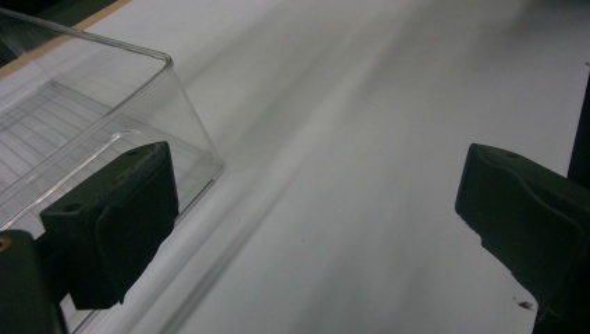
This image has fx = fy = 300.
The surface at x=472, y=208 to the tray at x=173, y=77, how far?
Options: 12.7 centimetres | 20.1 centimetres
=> 12.7 centimetres
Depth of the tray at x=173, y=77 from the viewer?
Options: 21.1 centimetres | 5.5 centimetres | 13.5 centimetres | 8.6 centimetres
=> 13.5 centimetres
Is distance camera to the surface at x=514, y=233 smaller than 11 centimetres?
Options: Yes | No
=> Yes
